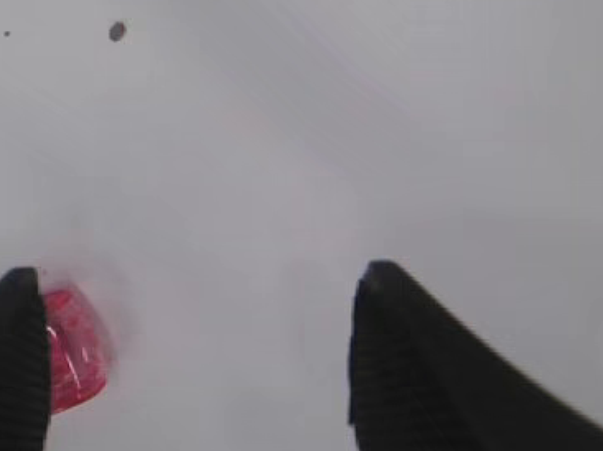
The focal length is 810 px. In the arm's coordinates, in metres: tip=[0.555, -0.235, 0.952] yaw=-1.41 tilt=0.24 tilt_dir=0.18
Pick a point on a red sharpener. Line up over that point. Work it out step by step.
Red sharpener: pixel (73, 344)
Spot straight below the gripper: (188, 106)
Offset right in the picture ≈ -0.039 m
Offset up in the picture ≈ -0.079 m
Picture right, in the arm's axes = (cos(yaw), sin(yaw)) = (cos(-1.41), sin(-1.41)) = (0.160, -0.987)
Picture up, in the arm's axes = (-sin(yaw), cos(yaw)) = (0.987, 0.160)
Move = offset right × picture right + offset up × picture up = -0.039 × (0.160, -0.987) + (-0.079) × (0.987, 0.160) = (-0.084, 0.026) m
New position = tip + move = (0.555, -0.235) + (-0.084, 0.026) = (0.471, -0.209) m
Length of the move = √((-0.084)² + 0.026²) = 0.088 m
Lined up before the move (within 0.02 m)? 0.088 ≥ 0.02, so no
